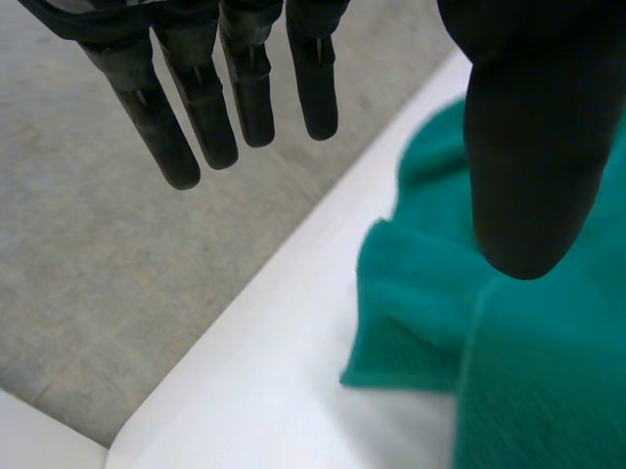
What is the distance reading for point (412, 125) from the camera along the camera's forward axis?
680 millimetres

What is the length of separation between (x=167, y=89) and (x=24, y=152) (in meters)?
0.233

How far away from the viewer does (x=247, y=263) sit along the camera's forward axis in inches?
28.05

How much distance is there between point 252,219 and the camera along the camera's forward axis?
0.709m

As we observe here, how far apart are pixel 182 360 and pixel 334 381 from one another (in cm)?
42.8

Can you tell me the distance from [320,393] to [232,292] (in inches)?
15.69

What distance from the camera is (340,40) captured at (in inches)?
29.08

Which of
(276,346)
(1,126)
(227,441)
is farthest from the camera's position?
(1,126)

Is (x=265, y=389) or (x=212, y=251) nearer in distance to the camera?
(x=265, y=389)

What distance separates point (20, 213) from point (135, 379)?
324 mm

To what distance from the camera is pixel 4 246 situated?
571mm

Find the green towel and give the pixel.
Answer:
(489, 322)

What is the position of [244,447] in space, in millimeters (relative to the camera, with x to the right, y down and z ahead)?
(-67, 203, 368)

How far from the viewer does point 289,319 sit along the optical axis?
48.5cm

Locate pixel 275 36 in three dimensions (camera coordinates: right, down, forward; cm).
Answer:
(-7.0, -36.5, 69.1)

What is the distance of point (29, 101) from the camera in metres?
0.565

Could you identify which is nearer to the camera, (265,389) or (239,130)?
(265,389)

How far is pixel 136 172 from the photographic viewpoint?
0.628 m
